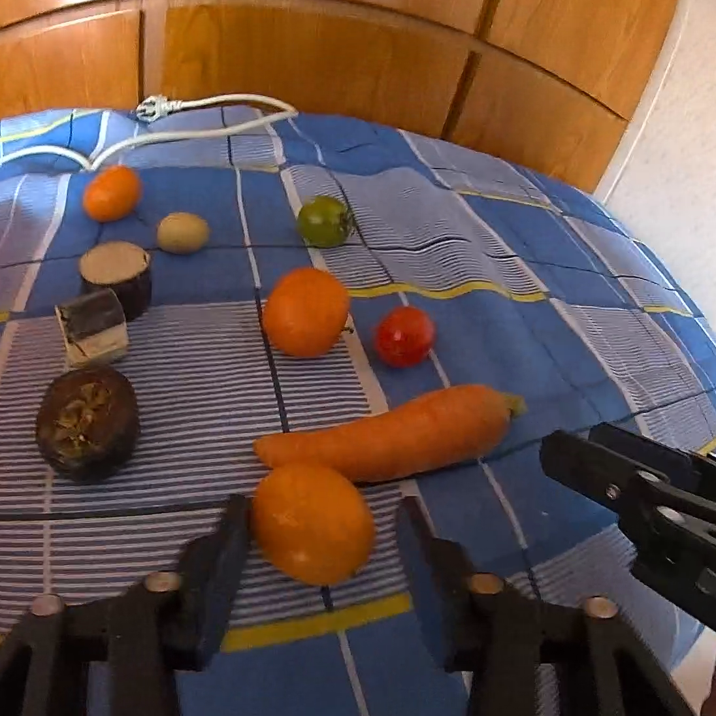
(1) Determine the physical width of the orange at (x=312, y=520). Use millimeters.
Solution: about 38 mm
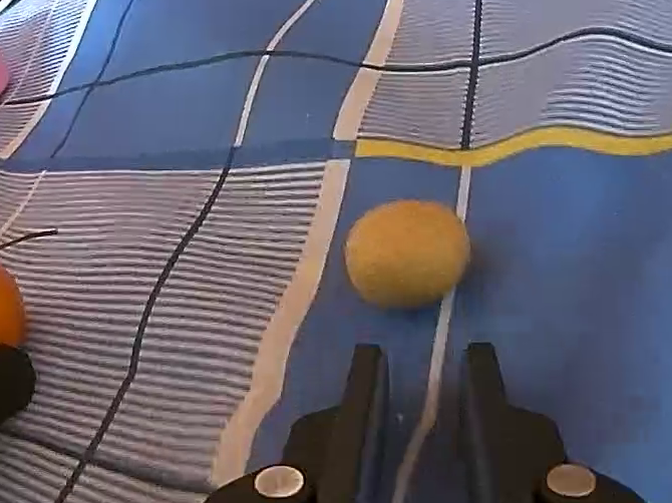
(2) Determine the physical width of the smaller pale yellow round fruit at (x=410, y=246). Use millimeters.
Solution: about 28 mm
